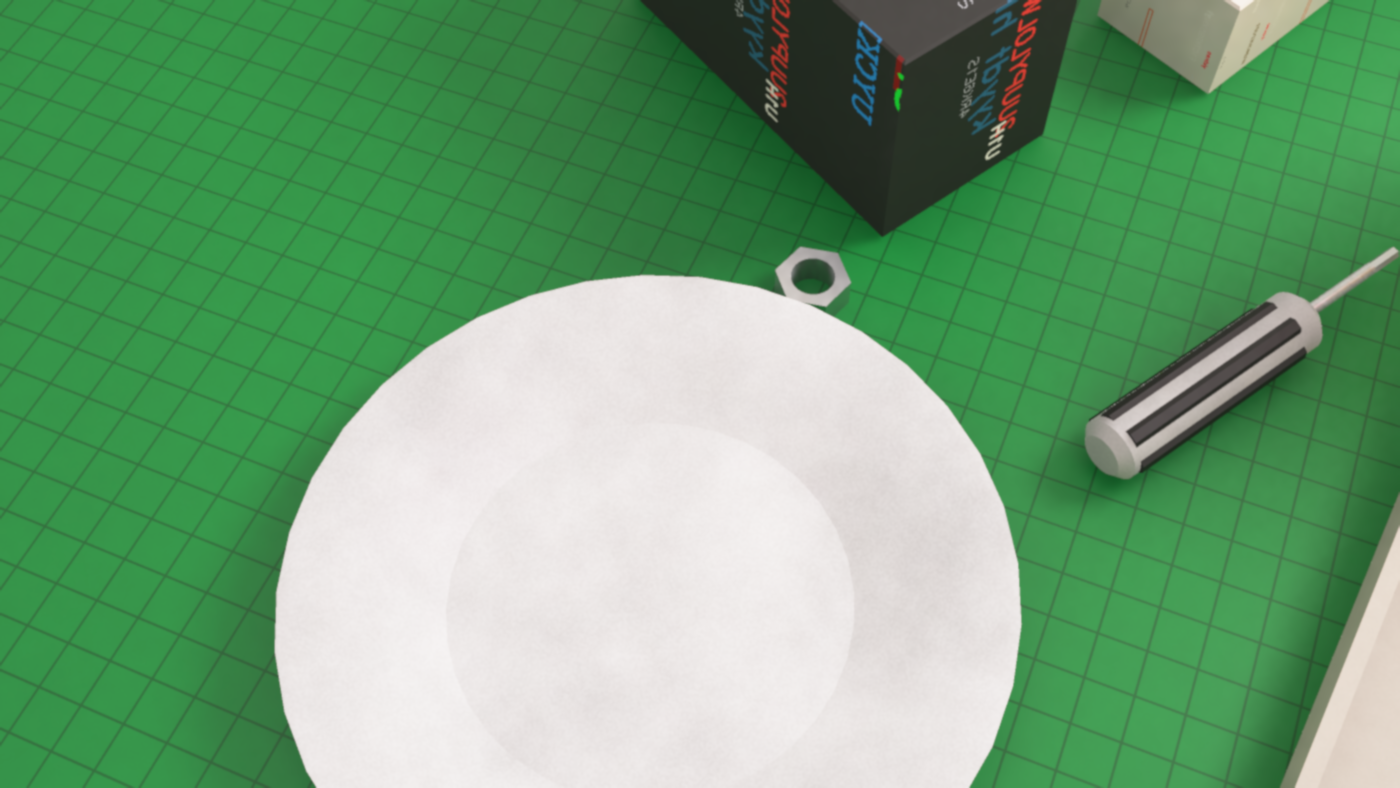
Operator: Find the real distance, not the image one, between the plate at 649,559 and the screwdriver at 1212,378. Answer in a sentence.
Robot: I'd say 6.2 in.
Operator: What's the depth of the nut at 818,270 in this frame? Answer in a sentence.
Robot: The camera is 17.5 in from the nut at 818,270.
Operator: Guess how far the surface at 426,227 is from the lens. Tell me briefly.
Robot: Approximately 18.2 in.
